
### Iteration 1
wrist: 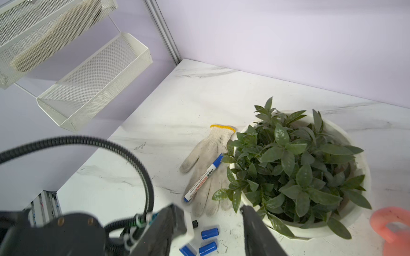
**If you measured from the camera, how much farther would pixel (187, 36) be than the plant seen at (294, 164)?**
45.6 centimeters

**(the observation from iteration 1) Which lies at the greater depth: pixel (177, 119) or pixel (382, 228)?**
pixel (177, 119)


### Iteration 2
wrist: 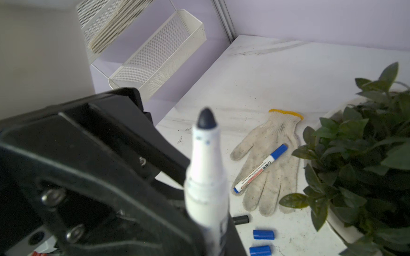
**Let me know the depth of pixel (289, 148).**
32.7 centimeters

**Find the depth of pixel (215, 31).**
65.5 centimeters


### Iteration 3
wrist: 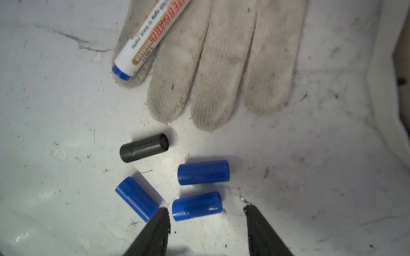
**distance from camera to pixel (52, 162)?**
15.2 centimeters

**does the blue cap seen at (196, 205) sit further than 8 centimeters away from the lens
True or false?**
true

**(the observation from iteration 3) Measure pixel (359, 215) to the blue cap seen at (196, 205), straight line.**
9.9 centimeters


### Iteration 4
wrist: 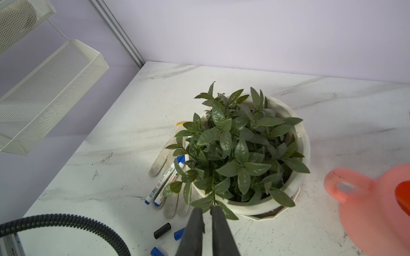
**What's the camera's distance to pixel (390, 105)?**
30.5 centimeters

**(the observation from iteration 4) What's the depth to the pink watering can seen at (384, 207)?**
16.1 centimeters


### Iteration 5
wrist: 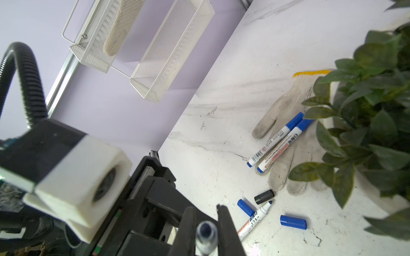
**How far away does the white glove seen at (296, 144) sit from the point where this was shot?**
28.1 centimeters

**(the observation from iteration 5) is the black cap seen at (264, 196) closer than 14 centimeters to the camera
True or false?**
false

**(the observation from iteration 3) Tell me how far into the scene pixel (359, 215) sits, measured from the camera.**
9.6 centimeters

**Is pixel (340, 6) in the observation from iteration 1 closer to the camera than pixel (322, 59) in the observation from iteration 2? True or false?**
true

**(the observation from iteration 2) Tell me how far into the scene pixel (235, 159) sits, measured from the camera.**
38.6 centimeters

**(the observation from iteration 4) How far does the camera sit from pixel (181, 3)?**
41.7 centimeters

